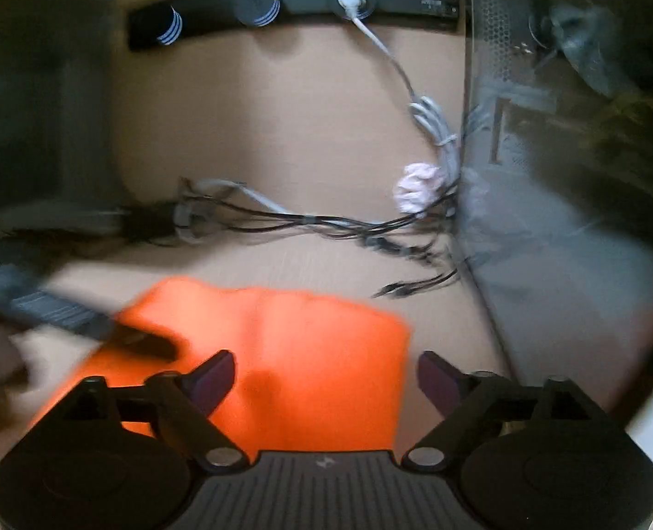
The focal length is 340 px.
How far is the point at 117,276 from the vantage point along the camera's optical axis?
0.38 meters

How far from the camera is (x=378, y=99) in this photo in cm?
42.0

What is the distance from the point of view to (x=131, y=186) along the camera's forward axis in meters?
0.50

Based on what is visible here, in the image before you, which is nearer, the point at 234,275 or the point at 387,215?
the point at 234,275

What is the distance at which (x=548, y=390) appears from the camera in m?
0.08

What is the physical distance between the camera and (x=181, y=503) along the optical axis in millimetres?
42

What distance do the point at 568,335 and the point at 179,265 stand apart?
0.39 m

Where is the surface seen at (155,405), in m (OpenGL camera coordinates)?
(-0.044, -0.035, -0.078)

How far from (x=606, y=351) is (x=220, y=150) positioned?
1.597ft

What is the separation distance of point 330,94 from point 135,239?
1.104ft

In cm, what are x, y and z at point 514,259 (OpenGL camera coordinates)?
(16.4, 0.6, -28.0)

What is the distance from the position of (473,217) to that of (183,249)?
359mm

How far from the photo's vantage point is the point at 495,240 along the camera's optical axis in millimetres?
324

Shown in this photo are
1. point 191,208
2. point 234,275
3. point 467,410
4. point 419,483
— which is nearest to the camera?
point 419,483

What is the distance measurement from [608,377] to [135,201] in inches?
23.80

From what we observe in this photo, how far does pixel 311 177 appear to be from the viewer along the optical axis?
1.569ft

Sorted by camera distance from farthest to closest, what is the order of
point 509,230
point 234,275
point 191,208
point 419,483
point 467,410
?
point 191,208 → point 234,275 → point 509,230 → point 467,410 → point 419,483

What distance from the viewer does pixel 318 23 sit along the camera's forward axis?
0.38 meters

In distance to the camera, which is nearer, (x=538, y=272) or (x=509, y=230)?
(x=538, y=272)

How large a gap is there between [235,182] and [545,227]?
1.283 feet

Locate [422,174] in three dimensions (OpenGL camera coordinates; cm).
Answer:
(12.6, 12.0, -44.7)

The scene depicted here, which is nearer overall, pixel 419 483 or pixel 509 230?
pixel 419 483

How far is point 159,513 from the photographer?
0.125 feet
